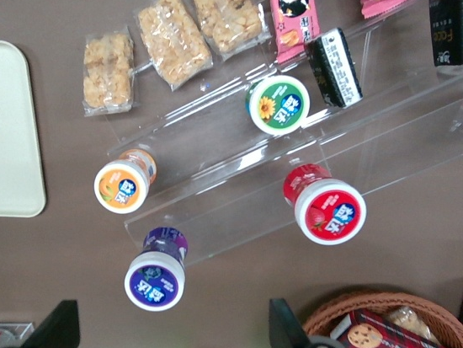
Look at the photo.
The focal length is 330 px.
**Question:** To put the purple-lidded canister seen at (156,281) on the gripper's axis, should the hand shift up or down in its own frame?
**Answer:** It's down in the gripper's frame.

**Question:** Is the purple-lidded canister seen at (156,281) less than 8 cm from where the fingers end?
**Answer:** no

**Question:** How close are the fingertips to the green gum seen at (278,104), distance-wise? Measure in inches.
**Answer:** Close to 9 in.

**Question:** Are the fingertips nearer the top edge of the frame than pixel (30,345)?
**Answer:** Yes.

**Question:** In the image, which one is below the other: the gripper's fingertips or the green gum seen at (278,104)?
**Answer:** In the image, the gripper's fingertips are below the green gum seen at (278,104).

